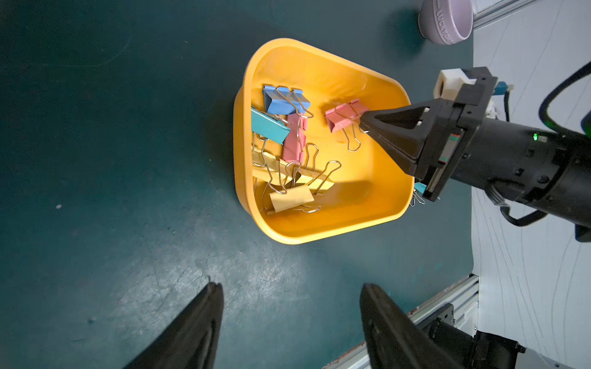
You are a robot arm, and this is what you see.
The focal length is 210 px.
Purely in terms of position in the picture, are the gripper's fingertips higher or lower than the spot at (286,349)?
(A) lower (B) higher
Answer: B
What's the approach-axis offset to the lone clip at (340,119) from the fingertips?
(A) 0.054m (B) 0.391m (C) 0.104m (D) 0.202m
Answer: D
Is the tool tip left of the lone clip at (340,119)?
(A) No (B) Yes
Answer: B
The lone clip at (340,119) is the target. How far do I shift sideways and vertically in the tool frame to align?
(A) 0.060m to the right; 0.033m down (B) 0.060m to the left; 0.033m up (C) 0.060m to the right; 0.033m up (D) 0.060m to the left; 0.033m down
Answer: C
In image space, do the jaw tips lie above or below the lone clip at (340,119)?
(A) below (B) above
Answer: A
